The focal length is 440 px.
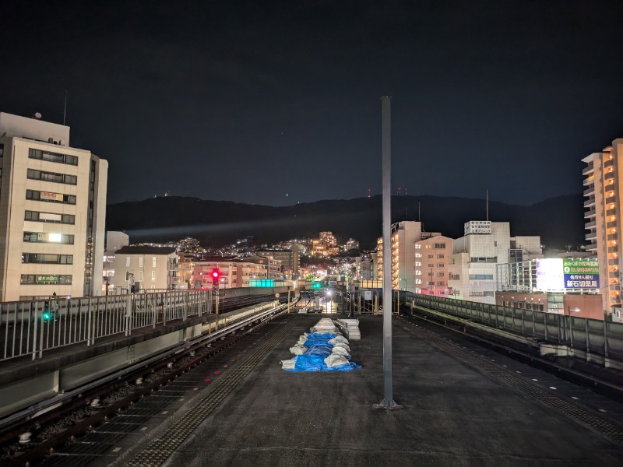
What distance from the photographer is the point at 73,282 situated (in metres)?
54.0

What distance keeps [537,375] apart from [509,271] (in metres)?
66.5

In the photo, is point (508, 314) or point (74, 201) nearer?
point (508, 314)

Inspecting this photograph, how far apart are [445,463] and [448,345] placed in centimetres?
1363

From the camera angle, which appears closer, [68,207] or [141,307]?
[141,307]

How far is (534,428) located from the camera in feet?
27.3

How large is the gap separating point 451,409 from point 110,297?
420 inches

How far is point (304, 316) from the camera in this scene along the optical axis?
37750 millimetres

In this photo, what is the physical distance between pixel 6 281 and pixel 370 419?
5380cm

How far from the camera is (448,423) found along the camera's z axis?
8.62 m

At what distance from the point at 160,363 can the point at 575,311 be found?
193ft

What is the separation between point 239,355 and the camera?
672 inches

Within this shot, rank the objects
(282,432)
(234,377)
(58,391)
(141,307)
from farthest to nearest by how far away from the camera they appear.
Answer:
1. (141,307)
2. (234,377)
3. (58,391)
4. (282,432)

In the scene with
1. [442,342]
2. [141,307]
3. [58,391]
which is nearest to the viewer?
[58,391]

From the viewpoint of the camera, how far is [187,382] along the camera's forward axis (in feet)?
40.2

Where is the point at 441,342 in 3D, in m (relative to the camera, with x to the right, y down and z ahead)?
(6.09, 5.14, 20.55)

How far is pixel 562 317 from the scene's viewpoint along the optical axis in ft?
55.6

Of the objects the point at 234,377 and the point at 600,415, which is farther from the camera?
the point at 234,377

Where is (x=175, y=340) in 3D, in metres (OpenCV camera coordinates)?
(-6.03, 4.75, 19.42)

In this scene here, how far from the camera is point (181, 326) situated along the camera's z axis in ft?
63.7

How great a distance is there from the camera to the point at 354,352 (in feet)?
57.8

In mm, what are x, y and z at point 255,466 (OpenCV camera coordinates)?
(-862, 3562, 6684)

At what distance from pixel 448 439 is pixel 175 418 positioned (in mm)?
5325
